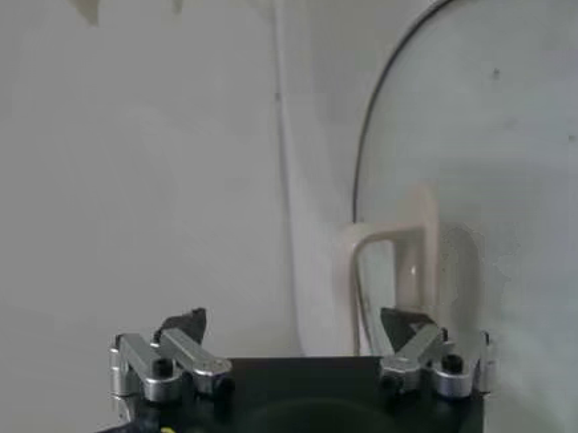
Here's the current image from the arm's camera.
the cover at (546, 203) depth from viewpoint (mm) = 186
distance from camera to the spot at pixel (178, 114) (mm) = 569
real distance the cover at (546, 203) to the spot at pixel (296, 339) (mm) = 525
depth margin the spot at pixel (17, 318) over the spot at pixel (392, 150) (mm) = 251
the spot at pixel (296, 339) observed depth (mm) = 665
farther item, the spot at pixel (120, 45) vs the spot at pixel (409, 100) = spot at pixel (120, 45)
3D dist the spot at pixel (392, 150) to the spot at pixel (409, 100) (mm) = 39
